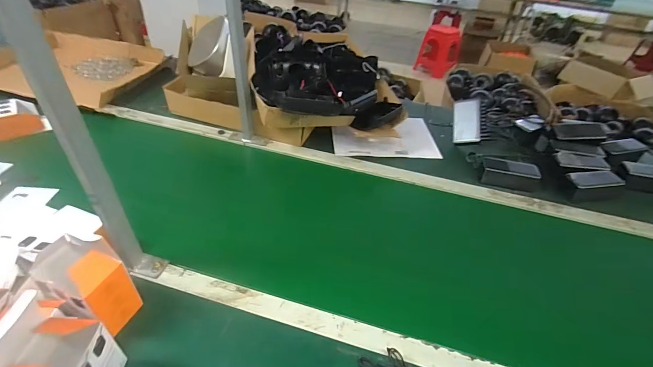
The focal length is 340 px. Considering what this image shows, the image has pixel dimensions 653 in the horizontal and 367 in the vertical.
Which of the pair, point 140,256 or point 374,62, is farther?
point 374,62

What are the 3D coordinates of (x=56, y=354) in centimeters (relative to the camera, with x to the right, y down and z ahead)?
(-32.7, 20.7, 41.1)

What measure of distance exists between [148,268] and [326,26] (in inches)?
89.95

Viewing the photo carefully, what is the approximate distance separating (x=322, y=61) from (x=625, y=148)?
2.896 ft

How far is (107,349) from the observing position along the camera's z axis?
1.389 ft

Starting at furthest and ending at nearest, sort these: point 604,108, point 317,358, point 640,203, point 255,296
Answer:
point 604,108 → point 640,203 → point 255,296 → point 317,358

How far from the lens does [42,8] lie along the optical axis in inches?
83.81

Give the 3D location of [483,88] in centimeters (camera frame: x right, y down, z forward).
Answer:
(90.9, -55.3, 196.7)

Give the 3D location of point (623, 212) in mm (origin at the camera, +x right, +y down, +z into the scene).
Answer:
(826, 82, 943)

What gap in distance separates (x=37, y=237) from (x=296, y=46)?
2.365 ft

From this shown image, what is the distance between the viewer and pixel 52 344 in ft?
1.335

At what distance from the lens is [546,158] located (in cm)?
92.1

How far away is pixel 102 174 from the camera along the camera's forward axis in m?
0.483

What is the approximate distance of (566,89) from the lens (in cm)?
203.6

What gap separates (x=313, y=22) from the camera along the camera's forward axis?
2500 mm

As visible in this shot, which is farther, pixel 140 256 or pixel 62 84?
pixel 140 256

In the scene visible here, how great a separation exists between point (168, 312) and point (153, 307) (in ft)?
0.086

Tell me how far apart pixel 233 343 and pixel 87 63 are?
1.119 m

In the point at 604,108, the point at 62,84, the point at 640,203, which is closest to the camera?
the point at 62,84

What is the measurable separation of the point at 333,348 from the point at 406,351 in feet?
0.369

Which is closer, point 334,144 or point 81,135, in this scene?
point 81,135

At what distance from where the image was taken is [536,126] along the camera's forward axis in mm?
989

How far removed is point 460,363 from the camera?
0.509 m
